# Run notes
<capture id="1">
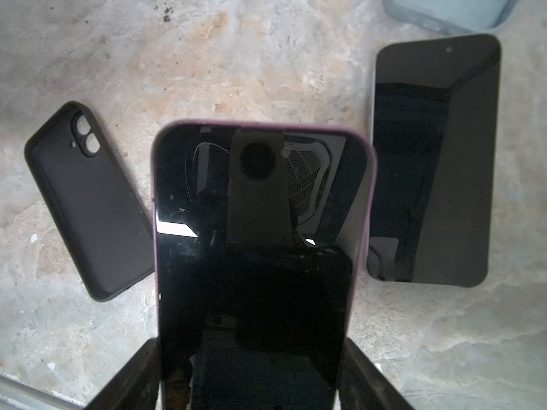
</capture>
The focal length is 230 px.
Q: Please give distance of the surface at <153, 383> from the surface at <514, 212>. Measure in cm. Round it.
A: ~22 cm
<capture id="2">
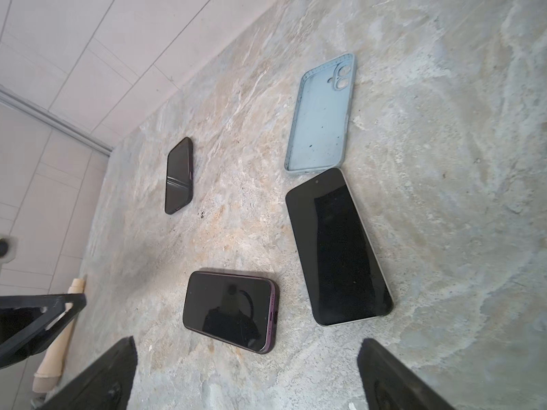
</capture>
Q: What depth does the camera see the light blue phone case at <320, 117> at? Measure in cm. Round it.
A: ~31 cm
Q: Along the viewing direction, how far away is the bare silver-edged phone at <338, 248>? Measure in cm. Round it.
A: ~23 cm
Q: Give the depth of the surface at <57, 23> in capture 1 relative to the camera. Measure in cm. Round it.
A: ~19 cm
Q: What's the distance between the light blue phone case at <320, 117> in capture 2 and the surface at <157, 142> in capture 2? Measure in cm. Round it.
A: ~45 cm
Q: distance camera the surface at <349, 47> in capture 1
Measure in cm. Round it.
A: ~18 cm
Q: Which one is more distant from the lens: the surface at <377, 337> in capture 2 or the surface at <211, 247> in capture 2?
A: The surface at <211, 247> in capture 2
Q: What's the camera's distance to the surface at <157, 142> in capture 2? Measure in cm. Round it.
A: ~57 cm
